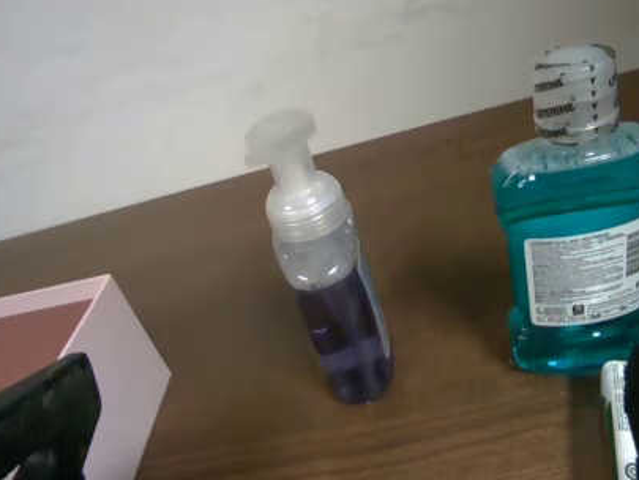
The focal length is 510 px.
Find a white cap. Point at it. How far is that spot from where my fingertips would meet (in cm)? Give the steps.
Where the fingertips would meet: at (339, 382), depth: about 9.5 cm
White cap: at (575, 76), depth: about 19.6 cm
Forward = object depth - fingertip depth = 19.6 - 9.5 = 10.1 cm
Right of the fingertips: about 9.0 cm
Down from the fingertips: about -8.0 cm
Straight-line distance = sqrt(forward^2 + right^2 + down^2) = sqrt(10.1^2 + 9.0^2 + (-8.0)^2) = 15.7 cm
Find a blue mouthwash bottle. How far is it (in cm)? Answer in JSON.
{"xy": [582, 180], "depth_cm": 21.6}
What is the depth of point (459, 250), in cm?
39.6
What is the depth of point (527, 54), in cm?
59.1
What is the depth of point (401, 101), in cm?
60.9
